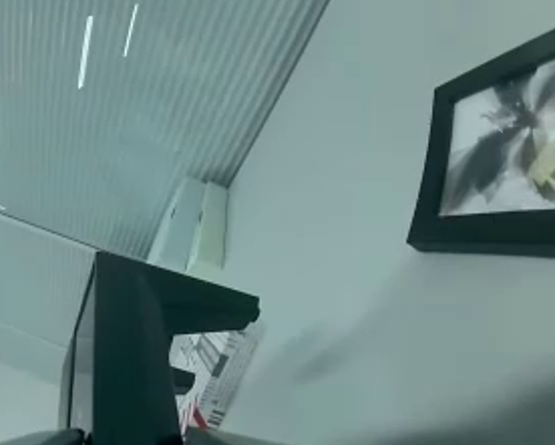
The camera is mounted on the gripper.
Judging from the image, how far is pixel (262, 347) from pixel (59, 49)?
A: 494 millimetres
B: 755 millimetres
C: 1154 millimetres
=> B
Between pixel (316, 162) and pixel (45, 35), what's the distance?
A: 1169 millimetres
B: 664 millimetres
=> B
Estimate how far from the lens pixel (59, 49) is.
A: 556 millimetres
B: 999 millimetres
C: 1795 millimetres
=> A
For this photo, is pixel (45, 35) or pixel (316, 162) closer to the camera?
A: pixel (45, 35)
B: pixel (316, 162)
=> B
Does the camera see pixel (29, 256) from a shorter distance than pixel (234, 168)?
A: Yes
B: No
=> B
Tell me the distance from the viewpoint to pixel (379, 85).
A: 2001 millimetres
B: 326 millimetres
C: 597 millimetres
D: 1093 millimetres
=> B
